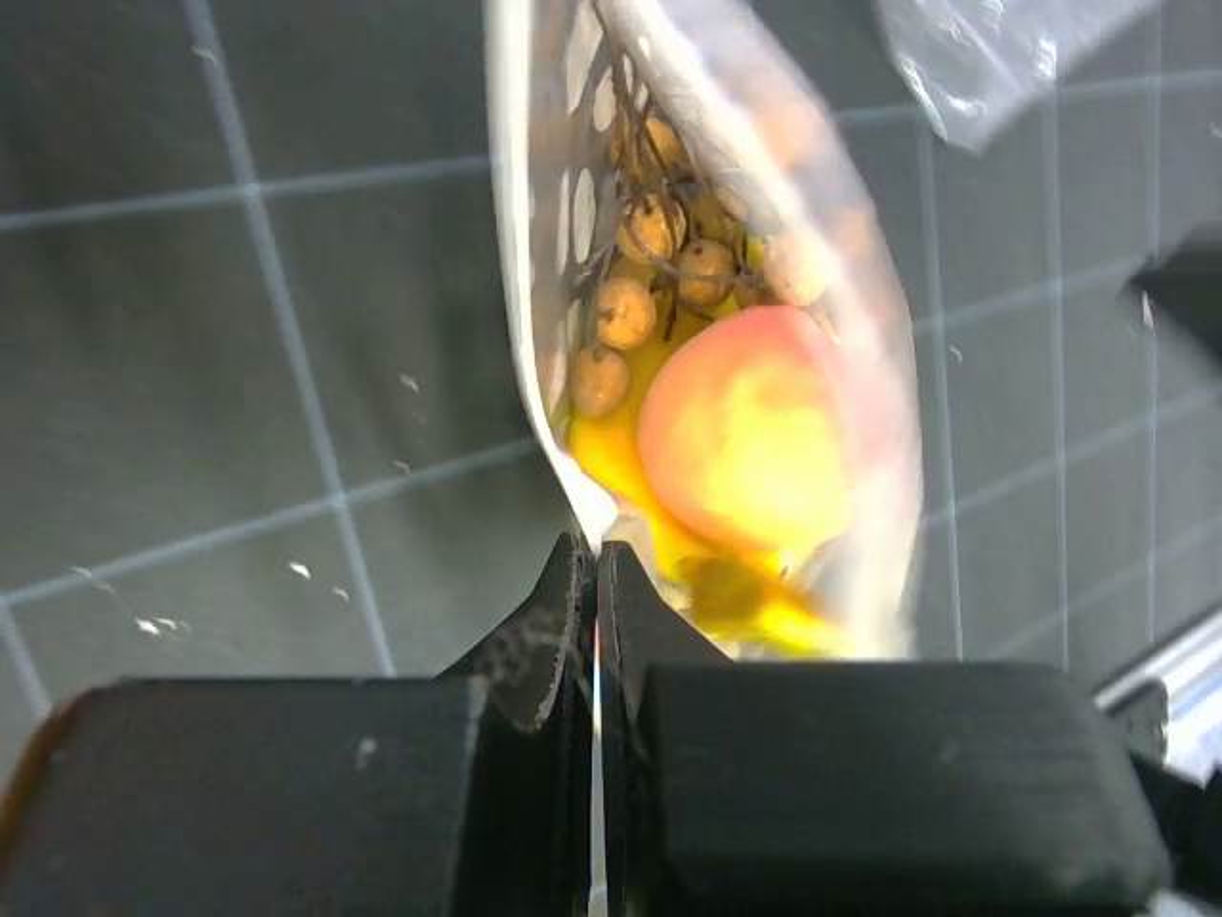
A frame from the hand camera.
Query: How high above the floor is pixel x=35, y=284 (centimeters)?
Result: 0.0
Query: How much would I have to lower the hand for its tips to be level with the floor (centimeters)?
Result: 15.0
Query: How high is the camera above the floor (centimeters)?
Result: 28.0
